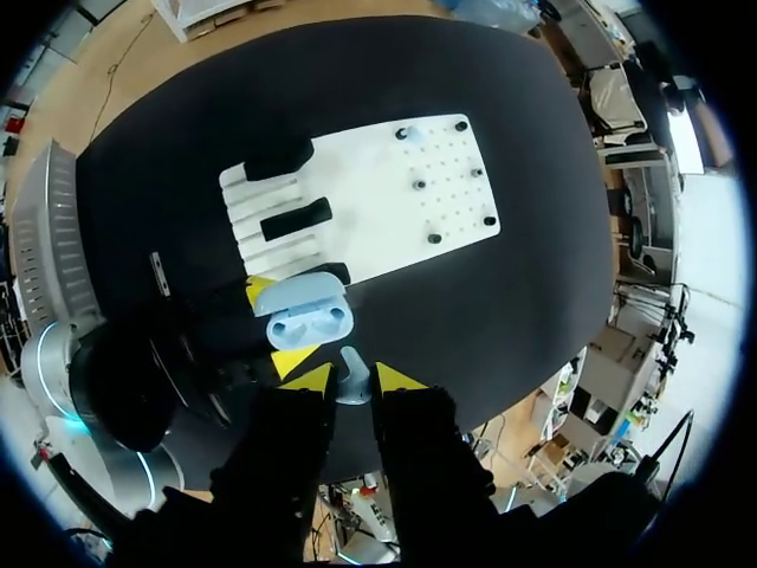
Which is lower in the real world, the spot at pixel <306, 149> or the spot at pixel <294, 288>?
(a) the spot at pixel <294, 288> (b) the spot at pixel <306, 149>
b

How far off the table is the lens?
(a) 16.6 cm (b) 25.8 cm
b

